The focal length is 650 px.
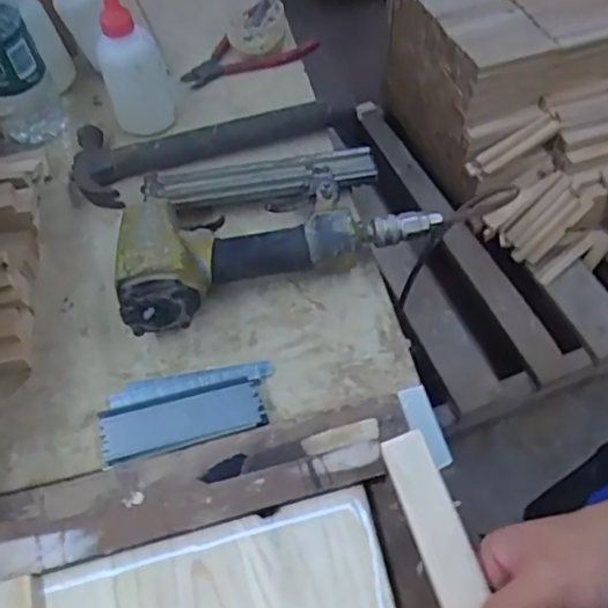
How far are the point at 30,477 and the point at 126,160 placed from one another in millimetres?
297

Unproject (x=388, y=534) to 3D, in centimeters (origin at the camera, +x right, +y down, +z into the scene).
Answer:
(5.6, 15.2, 42.8)

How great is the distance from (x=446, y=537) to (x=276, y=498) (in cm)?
11.4

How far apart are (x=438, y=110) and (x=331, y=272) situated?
34.53 inches

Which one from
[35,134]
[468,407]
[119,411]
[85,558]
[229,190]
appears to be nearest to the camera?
[85,558]

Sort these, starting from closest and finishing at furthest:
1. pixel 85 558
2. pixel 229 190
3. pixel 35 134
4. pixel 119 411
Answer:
pixel 85 558
pixel 119 411
pixel 229 190
pixel 35 134

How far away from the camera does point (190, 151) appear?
1.987ft

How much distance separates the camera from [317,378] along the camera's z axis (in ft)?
1.650

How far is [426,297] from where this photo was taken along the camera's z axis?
1.190 metres

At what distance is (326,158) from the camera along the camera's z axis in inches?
23.42

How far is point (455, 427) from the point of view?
113.4 centimetres

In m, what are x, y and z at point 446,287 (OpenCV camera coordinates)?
(0.262, -0.030, 1.200)

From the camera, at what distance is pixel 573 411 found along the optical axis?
1176 mm

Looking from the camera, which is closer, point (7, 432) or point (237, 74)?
point (7, 432)

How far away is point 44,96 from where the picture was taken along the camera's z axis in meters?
0.651

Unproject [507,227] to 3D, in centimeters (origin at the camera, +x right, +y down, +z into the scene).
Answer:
(39.3, -14.7, 125.5)

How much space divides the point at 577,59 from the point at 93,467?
1101 mm

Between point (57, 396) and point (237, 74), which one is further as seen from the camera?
point (237, 74)

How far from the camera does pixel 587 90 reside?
1.208 meters

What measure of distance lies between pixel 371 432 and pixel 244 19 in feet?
1.571

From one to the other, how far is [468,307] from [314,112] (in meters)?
0.686

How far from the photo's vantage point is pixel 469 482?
1.086 m

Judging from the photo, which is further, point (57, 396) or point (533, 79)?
point (533, 79)
